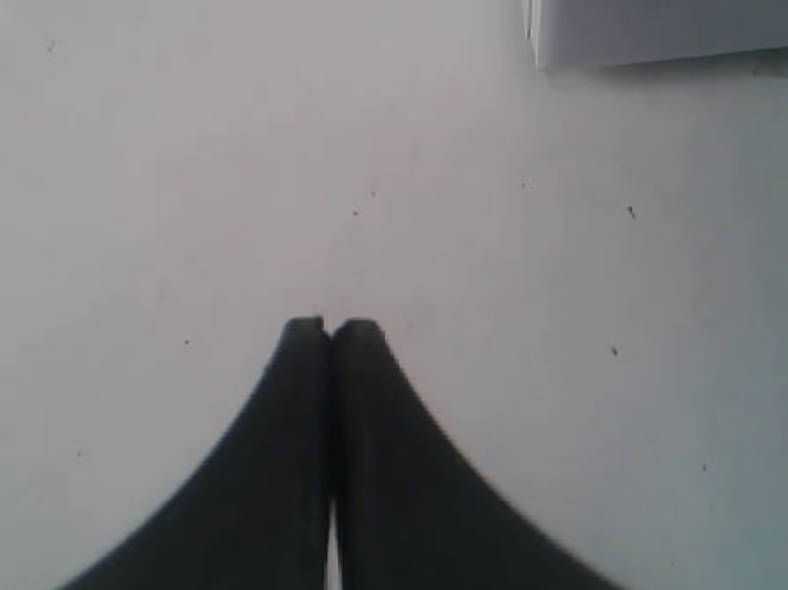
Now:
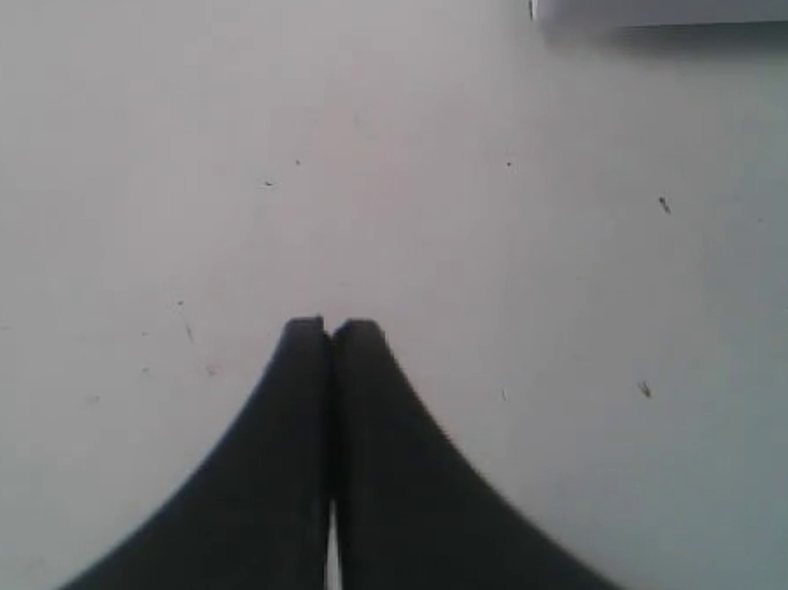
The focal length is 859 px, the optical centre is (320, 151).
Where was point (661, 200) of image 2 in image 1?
[629, 208]
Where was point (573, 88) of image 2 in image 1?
[569, 115]
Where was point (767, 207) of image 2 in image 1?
[702, 209]
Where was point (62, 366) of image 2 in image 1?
[245, 357]
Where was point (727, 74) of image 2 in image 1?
[682, 95]
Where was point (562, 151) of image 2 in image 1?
[561, 171]
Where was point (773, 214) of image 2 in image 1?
[705, 215]
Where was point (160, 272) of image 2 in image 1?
[294, 286]
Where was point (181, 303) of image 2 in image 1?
[312, 308]
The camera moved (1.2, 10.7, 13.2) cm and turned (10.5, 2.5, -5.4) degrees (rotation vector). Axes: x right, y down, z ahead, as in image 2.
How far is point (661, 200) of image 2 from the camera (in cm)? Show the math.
Same point in image 1: (629, 208)
Lens distortion: small
Corrected for the turn = (629, 208) rotated by (-10.5, -2.5, 5.4) degrees = (582, 396)
Parallax in y = 396 - 200 = 196 px
Pixels from centre = 396 - 151 = 245 px
Depth = (focal length * move down - pixels from centre * move ahead) / parallax = (859 * 10.7 - 245 * 13.2) / 196 = (9191.3 - 3234) / 196 = 5957.3 / 196 = 30.4 cm
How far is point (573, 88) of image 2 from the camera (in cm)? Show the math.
Same point in image 1: (569, 115)
Lens distortion: small
Corrected for the turn = (569, 115) rotated by (-10.5, -2.5, 5.4) degrees = (526, 295)
Parallax in y = 295 - 88 = 207 px
Pixels from centre = 295 - 151 = 144 px
Depth = (focal length * move down - pixels from centre * move ahead) / parallax = (859 * 10.7 - 144 * 13.2) / 207 = (9191.3 - 1900.8) / 207 = 7290.5 / 207 = 35.2 cm
